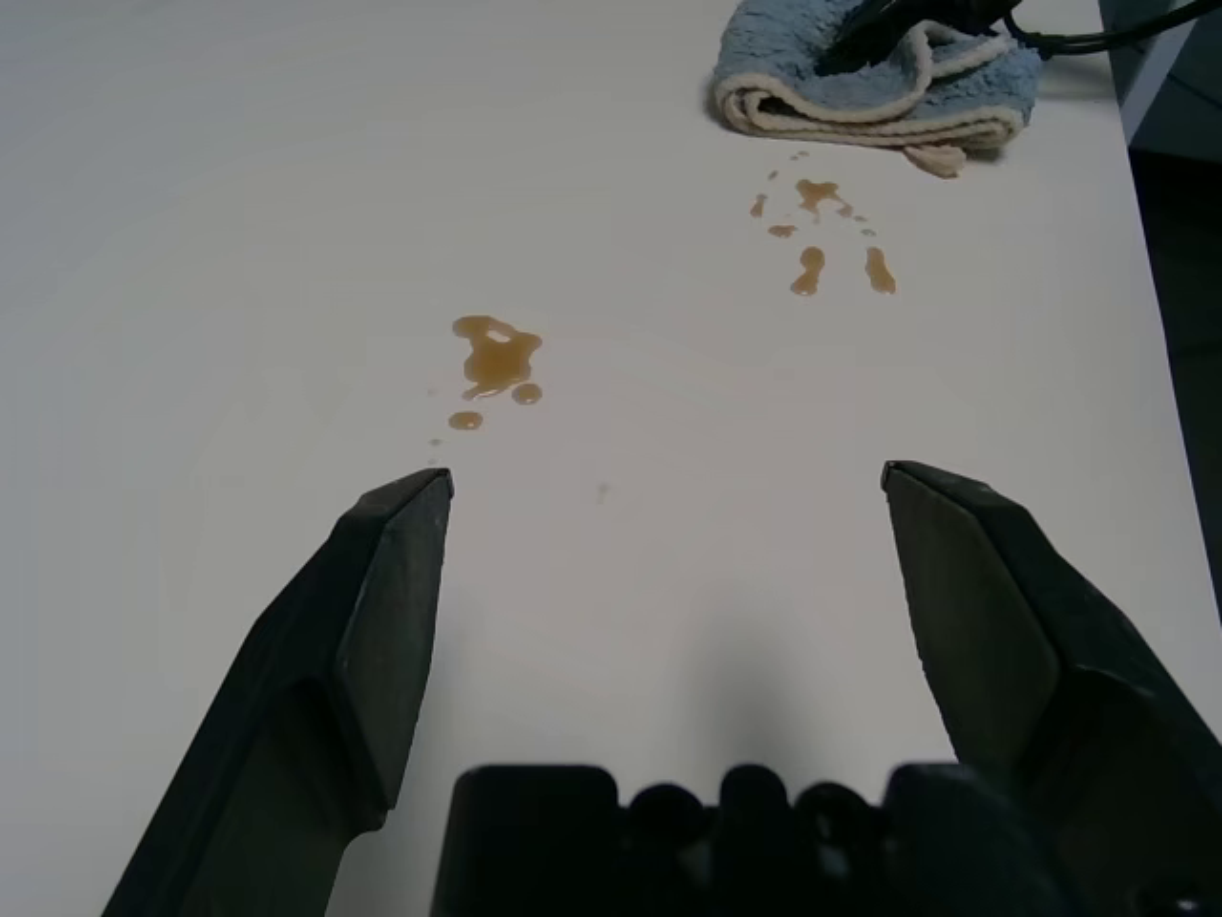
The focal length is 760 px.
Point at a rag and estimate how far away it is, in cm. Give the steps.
Location: (951, 90)
Edges: (723, 50), (1029, 114)
Span in the image = sqrt((1029 - 723)^2 + (114 - 50)^2) = 313 px
Actual span ≈ 15.7 cm
Depth = focal length * actual span / span in the image = 760 * 15.7 / 313 = 38.1 cm
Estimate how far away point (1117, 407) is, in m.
0.25
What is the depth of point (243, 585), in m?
0.19
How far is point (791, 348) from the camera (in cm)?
27.0
